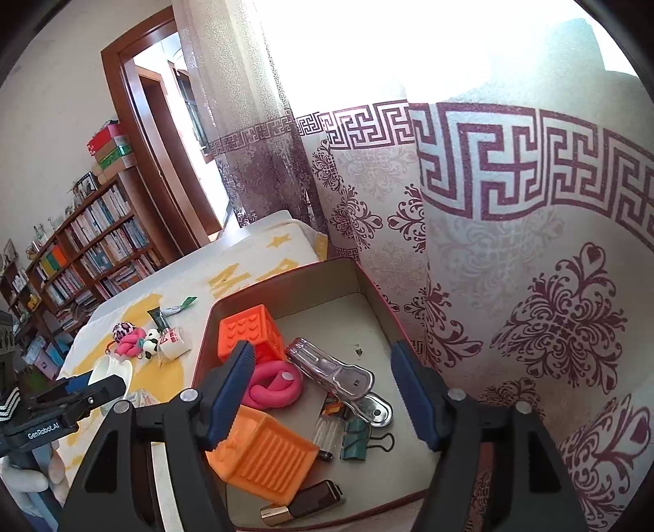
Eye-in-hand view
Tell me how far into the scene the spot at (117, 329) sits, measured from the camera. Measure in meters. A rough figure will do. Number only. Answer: 0.35
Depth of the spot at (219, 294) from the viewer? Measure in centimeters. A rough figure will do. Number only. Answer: 41
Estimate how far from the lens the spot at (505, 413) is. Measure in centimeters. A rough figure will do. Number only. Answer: 6
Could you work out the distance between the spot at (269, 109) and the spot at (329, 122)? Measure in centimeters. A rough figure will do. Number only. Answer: 41
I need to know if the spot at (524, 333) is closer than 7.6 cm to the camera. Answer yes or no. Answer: no
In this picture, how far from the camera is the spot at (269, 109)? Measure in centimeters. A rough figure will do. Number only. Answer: 53
